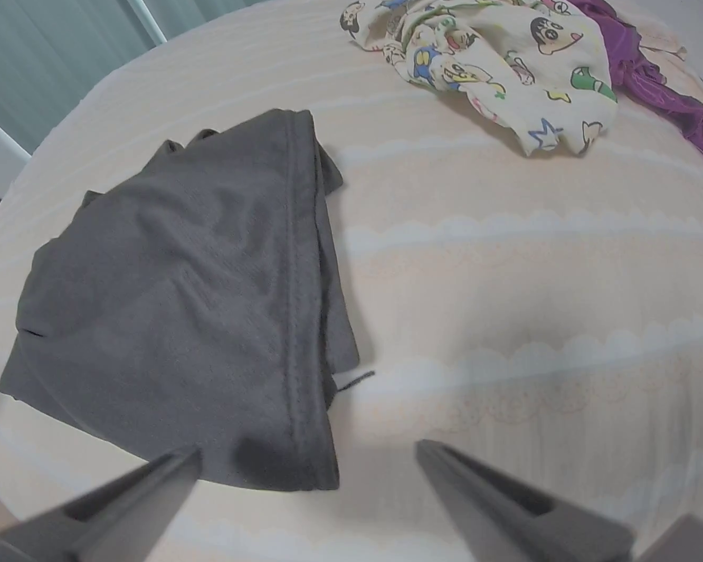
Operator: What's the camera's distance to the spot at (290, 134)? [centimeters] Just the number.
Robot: 14.4
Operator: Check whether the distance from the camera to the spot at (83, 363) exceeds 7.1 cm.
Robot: Yes.
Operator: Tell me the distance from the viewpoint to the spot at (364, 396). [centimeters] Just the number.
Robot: 11.6
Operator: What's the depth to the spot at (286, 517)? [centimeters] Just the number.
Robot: 9.1
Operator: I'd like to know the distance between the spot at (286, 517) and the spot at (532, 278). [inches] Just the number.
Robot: 6.5
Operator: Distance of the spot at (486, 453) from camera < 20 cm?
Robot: Yes.
